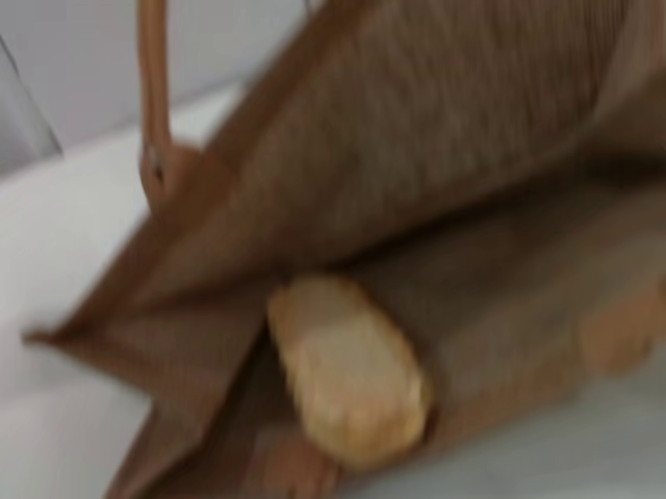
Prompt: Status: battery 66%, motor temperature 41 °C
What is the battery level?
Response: 66%

Prompt: Compared to the spot at pixel <592, 398>, how much farther from the lens is the spot at pixel <16, 181>? Use centimetres.
Response: Around 42.4 cm.

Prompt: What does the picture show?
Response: A blurry close-up of an open brown fabric bag with a piece of bread or something similar inside, on a white surface.

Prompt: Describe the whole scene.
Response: An open brown bag with tan trim and a strap lies on a white surface. A pale, golden-edged piece that looks like bread is in its opening. The image is blurred, with a light grey background behind the bag.

Prompt: Find the real distance, not the image one, between the spot at pixel <207, 308> and the bread at <349, 369>. Use centimetres.
Response: Around 9.8 cm.

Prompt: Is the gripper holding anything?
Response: No gripper fingers are visible, so I can't tell whether it is holding anything.

Prompt: what is distance of the bread at <349, 369> to the camera
Use centimetres.
Response: Around 30.5 cm.

